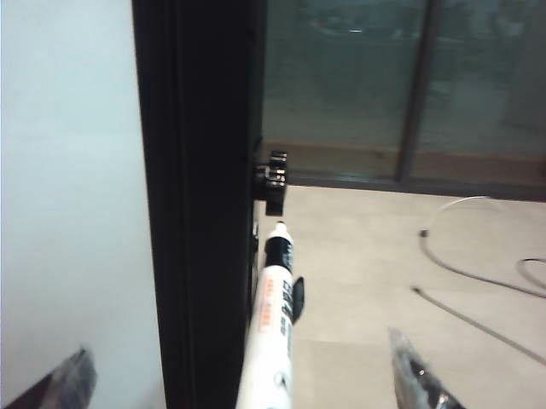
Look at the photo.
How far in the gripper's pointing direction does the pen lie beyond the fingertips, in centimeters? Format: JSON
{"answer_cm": 3.4}
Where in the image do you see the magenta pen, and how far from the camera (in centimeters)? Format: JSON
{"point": null, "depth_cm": null}
